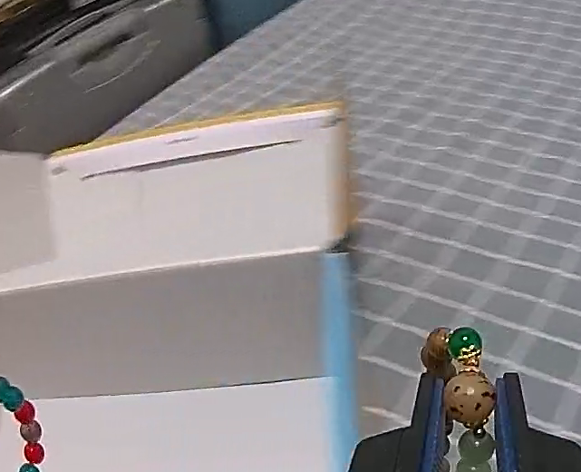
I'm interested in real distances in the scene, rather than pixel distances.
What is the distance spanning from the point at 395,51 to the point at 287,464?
2.242 feet

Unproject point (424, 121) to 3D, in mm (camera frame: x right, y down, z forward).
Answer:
(163, -143, 671)

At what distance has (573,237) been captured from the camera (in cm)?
45.6

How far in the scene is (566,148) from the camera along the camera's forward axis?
57.0 centimetres

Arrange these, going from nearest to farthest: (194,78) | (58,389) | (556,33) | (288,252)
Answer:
(288,252) < (58,389) < (556,33) < (194,78)

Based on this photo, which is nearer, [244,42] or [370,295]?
[370,295]

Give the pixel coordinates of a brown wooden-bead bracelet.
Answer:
(467, 405)

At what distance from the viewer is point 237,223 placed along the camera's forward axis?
0.558 meters

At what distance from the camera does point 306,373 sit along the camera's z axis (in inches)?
15.37

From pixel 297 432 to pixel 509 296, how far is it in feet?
0.653

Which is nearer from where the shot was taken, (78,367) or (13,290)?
(13,290)

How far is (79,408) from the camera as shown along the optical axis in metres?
0.422

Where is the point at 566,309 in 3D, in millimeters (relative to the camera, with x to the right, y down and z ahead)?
(213, 58, 394)

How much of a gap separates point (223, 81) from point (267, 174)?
1.273 ft

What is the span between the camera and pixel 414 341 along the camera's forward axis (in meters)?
0.402

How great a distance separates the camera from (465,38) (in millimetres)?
837

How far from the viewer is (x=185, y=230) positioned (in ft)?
1.861

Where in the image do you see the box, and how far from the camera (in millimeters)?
[125,336], 375 millimeters

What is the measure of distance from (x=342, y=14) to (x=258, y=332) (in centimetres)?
78.3
